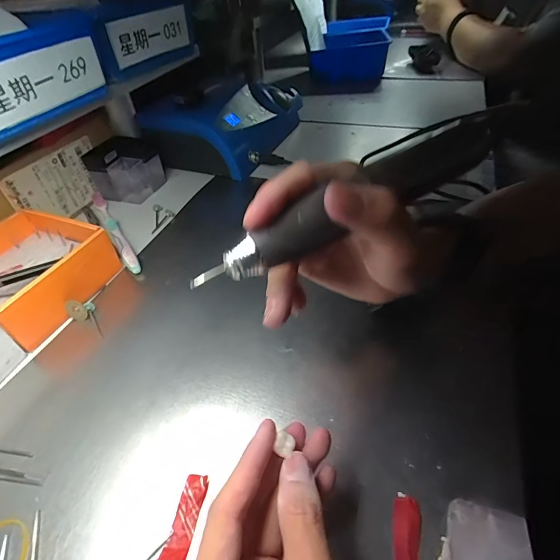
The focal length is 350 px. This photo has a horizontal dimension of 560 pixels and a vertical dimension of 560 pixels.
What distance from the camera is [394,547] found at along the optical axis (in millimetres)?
189

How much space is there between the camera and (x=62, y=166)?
423 millimetres

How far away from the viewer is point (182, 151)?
49.4 cm

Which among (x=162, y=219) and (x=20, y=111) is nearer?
(x=20, y=111)

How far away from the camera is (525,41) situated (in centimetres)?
73.8

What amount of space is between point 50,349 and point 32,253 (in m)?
0.114

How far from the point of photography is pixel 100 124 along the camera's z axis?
461 millimetres

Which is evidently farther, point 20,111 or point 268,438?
point 20,111

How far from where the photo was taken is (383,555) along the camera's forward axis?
18.9 centimetres

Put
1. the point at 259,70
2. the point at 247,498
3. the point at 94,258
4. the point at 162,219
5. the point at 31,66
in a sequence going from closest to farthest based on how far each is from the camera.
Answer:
the point at 247,498, the point at 31,66, the point at 94,258, the point at 162,219, the point at 259,70

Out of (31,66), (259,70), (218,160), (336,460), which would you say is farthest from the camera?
(259,70)

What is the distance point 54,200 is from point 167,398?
278mm

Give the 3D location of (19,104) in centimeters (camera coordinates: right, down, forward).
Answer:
(-20.9, -14.1, 28.2)

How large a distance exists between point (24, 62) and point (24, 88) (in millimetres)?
18

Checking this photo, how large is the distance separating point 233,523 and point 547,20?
3.370 feet

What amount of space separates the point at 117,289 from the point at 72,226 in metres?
0.075

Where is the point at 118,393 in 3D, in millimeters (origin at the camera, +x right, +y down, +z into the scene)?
(-148, 105, 324)

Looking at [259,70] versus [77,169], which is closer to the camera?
[77,169]

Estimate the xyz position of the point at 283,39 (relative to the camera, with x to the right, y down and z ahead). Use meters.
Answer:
(0.010, -0.701, 1.025)

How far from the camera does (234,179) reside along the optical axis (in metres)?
0.485

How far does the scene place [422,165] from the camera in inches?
7.27

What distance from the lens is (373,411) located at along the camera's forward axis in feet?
0.786

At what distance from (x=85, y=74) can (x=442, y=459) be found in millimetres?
423
